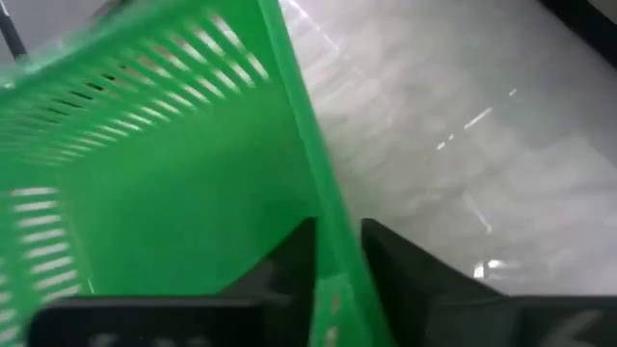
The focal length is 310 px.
please estimate depth for pixel column 160, row 90
Use cm. A rough figure will do.
14
how far away is pixel column 47, row 161 from pixel column 197, row 220
Use cm. A rough figure will do.
9
Say whether pixel column 75, row 305 sits closer to the lens than pixel column 47, row 161 does. Return a boolean.
true
Is the camera more than 5 cm away from pixel column 600, row 256? Return a boolean.
true
In this picture, how far from the camera is pixel column 197, row 220 in cm? A rough figure will do.
15
Could you work out the distance between pixel column 456, row 163 and pixel column 75, row 305 in cm? A rough figure will do.
12
Tell me the distance between the camera and pixel column 456, row 163. Use cm. A rough figure will do.
12
What's the camera's distance to pixel column 513, row 234 in cm? A rough figure will do.
11
